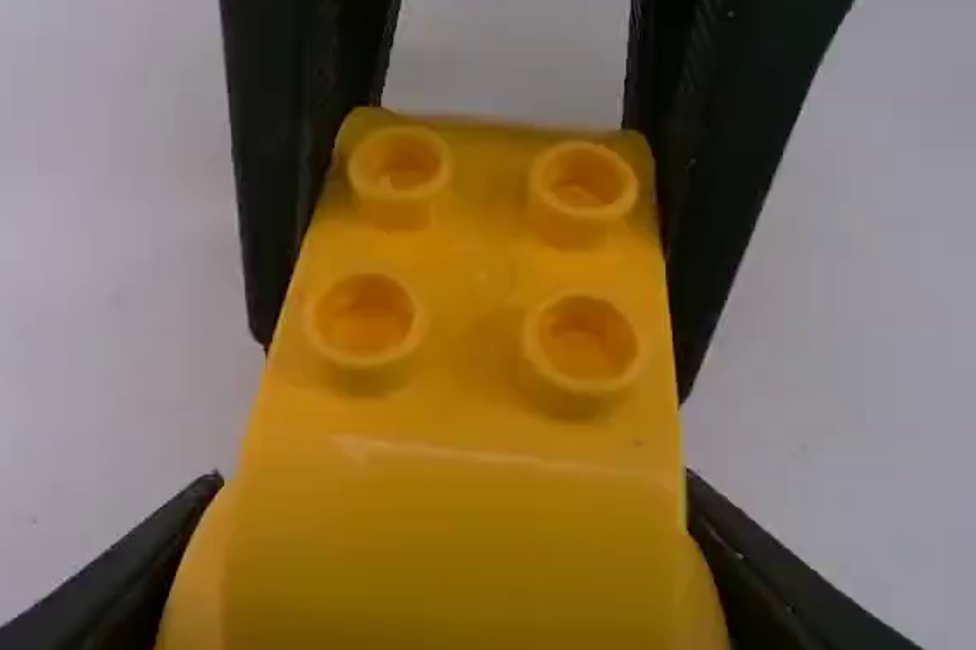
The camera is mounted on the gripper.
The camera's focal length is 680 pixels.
lateral/vertical alignment correction for the yellow block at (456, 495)
Options: right: 0 centimetres and up: 3 centimetres | right: 0 centimetres and down: 3 centimetres
Answer: right: 0 centimetres and up: 3 centimetres
